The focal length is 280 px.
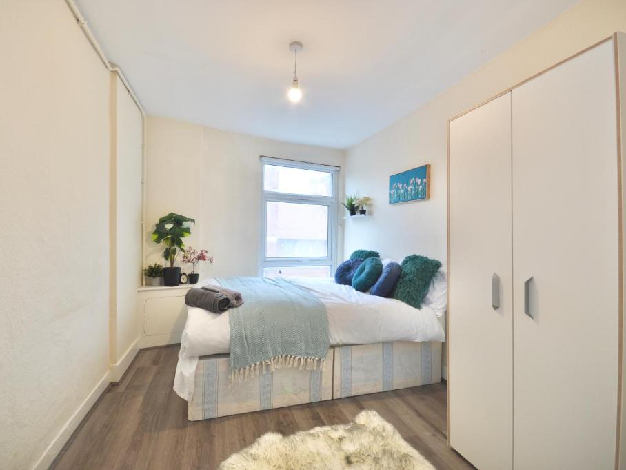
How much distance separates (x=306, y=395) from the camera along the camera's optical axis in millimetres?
2080

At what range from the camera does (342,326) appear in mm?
2127

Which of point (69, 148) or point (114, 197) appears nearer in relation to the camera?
point (69, 148)

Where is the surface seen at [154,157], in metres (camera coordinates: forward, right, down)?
(3.25, -1.92, -0.94)

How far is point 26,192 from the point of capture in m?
1.20

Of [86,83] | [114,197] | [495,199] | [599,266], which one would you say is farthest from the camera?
[114,197]

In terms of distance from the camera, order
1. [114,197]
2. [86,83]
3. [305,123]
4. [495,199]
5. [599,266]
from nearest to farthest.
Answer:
[599,266]
[495,199]
[86,83]
[114,197]
[305,123]

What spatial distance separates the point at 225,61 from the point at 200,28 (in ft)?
1.18

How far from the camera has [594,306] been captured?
1.10 metres

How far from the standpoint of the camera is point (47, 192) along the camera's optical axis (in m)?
1.35

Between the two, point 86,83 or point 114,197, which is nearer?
point 86,83

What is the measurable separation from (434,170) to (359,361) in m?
1.90

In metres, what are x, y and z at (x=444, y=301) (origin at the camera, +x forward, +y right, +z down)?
(2.44, 1.11, 0.57)

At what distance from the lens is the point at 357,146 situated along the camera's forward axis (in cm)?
413

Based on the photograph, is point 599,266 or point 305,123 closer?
point 599,266

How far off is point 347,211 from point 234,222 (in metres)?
1.71

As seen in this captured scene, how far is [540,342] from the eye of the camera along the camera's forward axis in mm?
1271

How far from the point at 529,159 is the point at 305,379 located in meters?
1.92

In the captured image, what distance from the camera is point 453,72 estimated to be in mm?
2383

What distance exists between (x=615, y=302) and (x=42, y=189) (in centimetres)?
248

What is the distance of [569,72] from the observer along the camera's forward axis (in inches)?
46.8

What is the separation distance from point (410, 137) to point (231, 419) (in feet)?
10.1

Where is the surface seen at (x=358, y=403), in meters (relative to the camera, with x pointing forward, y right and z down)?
(2.13, 0.33, 1.28)
